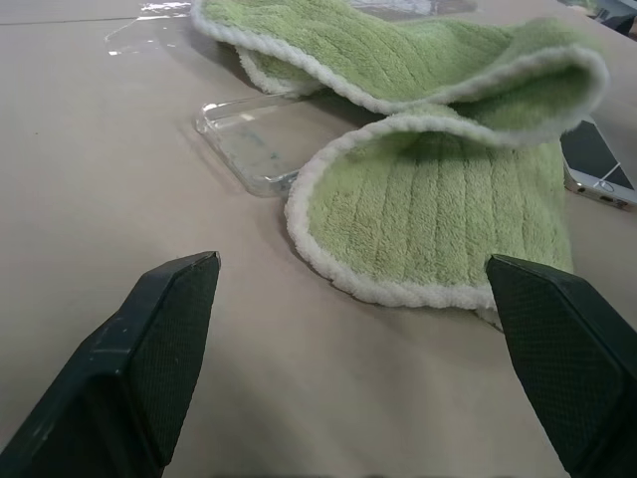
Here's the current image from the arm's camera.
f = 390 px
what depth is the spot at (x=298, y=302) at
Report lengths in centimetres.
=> 12.7 cm
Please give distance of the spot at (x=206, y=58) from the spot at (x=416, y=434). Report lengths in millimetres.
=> 208 mm
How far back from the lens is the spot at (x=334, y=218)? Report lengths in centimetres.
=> 14.5 cm
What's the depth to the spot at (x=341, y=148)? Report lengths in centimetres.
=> 15.6 cm
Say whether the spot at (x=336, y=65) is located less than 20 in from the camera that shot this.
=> yes
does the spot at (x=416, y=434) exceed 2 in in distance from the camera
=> yes
